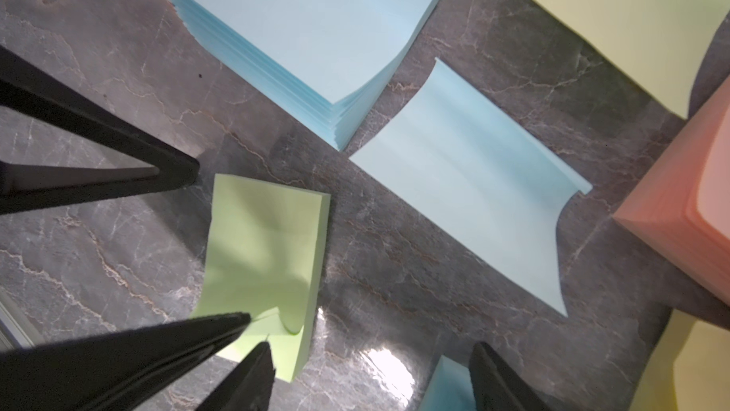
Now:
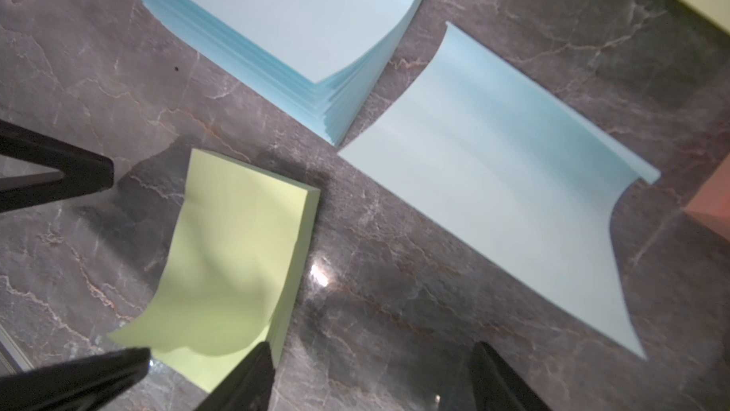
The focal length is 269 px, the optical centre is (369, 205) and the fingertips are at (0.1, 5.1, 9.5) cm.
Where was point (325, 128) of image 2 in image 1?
[334, 137]
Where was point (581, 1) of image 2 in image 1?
[540, 49]
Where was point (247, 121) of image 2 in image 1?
[263, 125]
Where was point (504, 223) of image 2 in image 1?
[476, 222]
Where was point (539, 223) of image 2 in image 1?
[503, 223]
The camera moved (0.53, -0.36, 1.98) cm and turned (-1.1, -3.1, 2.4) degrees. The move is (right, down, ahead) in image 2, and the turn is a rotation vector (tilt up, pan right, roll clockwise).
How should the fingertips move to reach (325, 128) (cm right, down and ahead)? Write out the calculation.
Match in image 1: (334, 137)
Lens distortion: small
Corrected for the turn = (334, 137) rotated by (1.1, 3.1, -2.4) degrees = (346, 133)
Disparity in x = 346 - 325 = 21 px
Pixels from centre = 346 - 369 = -23 px
Depth = (focal length * move right - pixels from centre * move ahead) / disparity = (269 * 0.53 - (-23) * 1.98) / 21 = (142.57 - (-45.54)) / 21 = 188.11 / 21 = 9.0 cm
Right of the camera: about -1.5 cm
Down from the camera: about -2.4 cm
Offset = (right, down, depth) - fingertips = (-1.5, -2.4, 9.0) - (0.1, 5.1, 9.5) = (-1.6, -7.5, -0.5) cm
Would the fingertips close on that exact spot? no
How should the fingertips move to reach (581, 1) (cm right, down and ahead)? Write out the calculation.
Match in image 1: (540, 49)
Lens distortion: small
Corrected for the turn = (540, 49) rotated by (1.1, 3.1, -2.4) degrees = (556, 28)
Disparity in y = 28 - 1 = 27 px
Pixels from centre = 28 - 205 = -177 px
Depth = (focal length * move down - pixels from centre * move ahead) / disparity = (269 * (-0.36) - (-177) * 1.98) / 27 = (-96.84 - (-350.46)) / 27 = 253.62 / 27 = 9.4 cm
Right of the camera: about 7.4 cm
Down from the camera: about -6.7 cm
Offset = (right, down, depth) - fingertips = (7.4, -6.7, 9.4) - (0.1, 5.1, 9.5) = (7.3, -11.8, -0.1) cm
Would the fingertips close on that exact spot? no
